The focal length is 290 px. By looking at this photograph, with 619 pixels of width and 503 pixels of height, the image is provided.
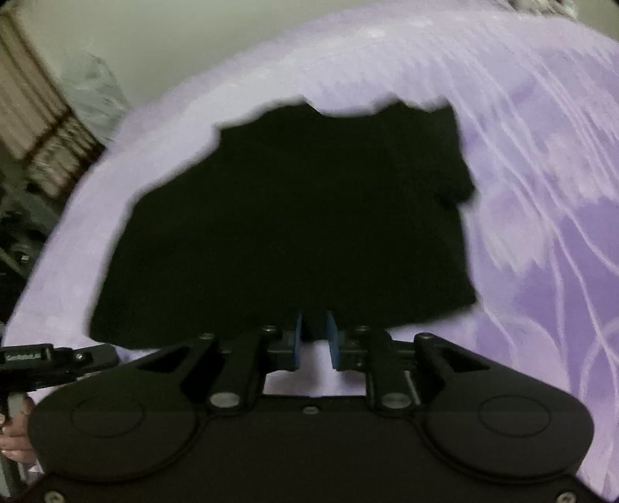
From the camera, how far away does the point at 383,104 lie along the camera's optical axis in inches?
11.32

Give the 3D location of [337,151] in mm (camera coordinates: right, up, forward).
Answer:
(25, 96, 265)

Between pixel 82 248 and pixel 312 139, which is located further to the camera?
pixel 82 248

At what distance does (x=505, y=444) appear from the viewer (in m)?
0.035

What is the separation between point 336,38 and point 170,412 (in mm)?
703

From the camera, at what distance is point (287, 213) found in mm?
239

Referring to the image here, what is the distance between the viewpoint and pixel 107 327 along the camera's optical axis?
0.255 metres

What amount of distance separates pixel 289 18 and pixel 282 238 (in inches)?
55.50

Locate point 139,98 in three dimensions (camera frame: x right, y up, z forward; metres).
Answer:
(-1.076, 0.960, 1.373)

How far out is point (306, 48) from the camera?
1.801 feet

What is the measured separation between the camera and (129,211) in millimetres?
396

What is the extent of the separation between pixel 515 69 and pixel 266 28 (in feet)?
4.349

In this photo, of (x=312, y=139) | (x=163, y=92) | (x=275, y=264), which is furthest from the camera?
(x=163, y=92)

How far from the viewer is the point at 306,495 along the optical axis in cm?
3.3

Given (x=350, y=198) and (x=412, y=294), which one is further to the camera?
(x=350, y=198)

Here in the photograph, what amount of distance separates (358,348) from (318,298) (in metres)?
0.082

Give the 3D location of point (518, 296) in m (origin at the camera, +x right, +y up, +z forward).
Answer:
(0.117, -0.025, 0.130)

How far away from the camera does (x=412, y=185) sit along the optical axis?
0.205m

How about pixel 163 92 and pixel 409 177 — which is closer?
pixel 409 177

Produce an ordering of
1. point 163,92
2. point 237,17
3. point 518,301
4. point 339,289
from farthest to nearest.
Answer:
point 163,92
point 237,17
point 339,289
point 518,301

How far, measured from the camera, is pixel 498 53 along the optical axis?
0.272m

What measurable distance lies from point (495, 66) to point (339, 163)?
0.269 meters

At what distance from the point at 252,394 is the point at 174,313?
0.183 meters
